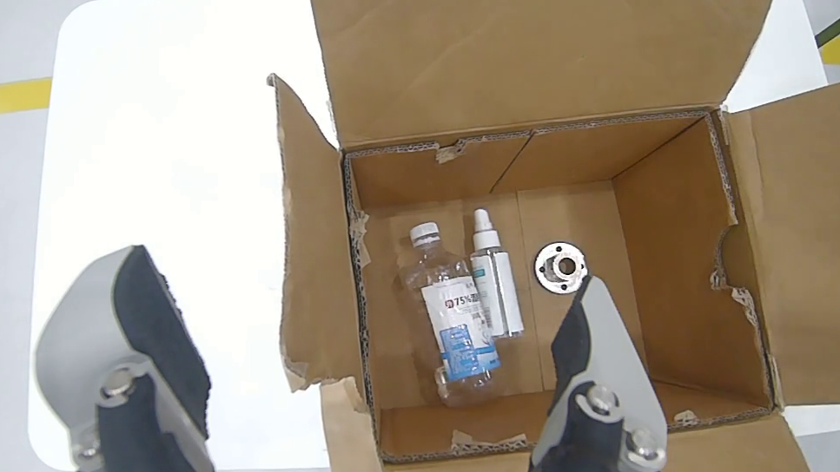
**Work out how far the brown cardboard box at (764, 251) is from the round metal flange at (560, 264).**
18.1 cm

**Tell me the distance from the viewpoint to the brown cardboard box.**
29.5 cm

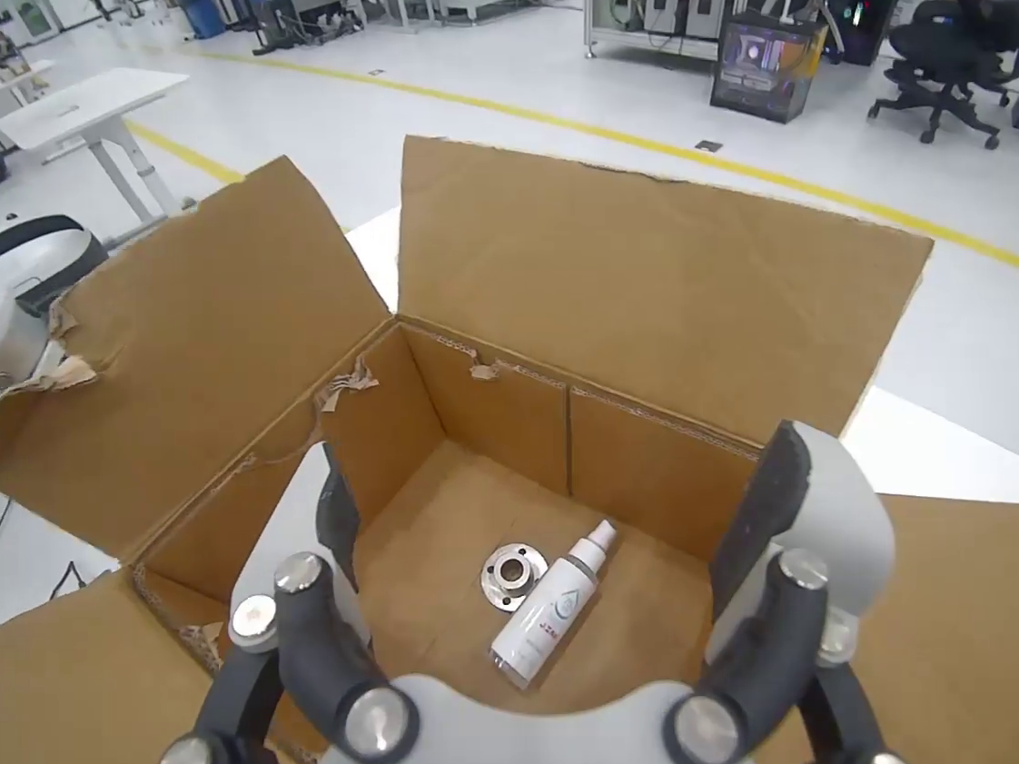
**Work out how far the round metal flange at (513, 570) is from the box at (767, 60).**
287.2 cm

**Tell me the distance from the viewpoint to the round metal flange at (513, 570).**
35.7 cm

